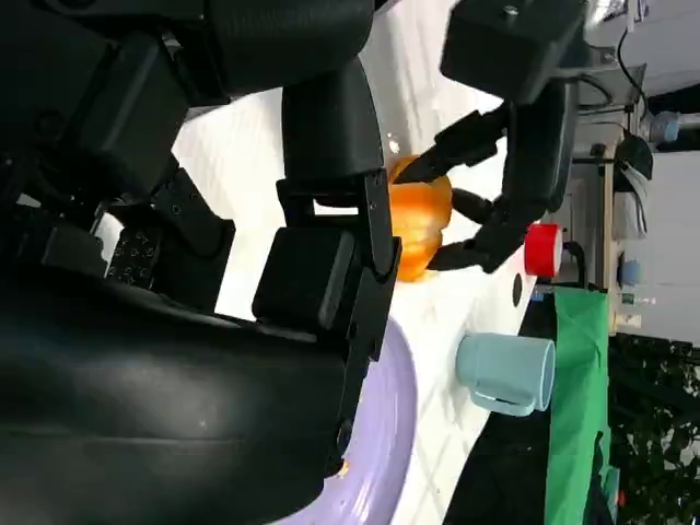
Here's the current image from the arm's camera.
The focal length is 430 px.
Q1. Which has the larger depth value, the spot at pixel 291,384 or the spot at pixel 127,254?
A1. That would be the spot at pixel 127,254.

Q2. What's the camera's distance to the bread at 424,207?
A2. 25.8 cm or so.

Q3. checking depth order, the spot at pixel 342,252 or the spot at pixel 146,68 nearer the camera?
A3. the spot at pixel 146,68

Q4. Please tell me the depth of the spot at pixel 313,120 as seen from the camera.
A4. That's 9.1 cm.

